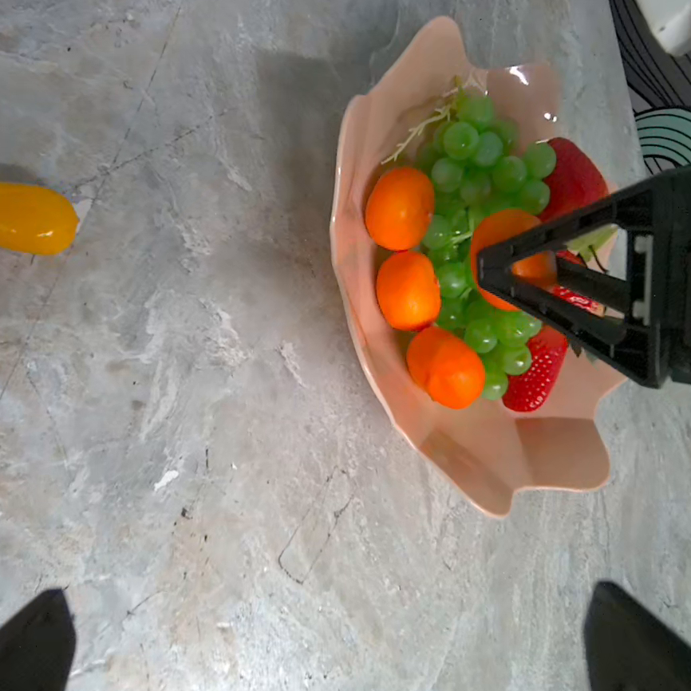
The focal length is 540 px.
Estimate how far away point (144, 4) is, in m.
0.26
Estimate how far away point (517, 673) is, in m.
0.33
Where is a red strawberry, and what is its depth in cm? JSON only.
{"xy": [527, 394], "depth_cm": 31.0}
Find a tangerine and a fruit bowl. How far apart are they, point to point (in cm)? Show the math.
Tangerine: at (399, 207), depth ≈ 27.7 cm
Fruit bowl: at (499, 451), depth ≈ 29.0 cm
Gap across the image ≈ 13.3 cm
Depth gap = 29.0 − 27.7 = 1.3 cm
Distance = √(gap across the image² + depth gap²) = √(13.3² + 1.3²) = 13.4 cm
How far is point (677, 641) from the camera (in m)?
0.08
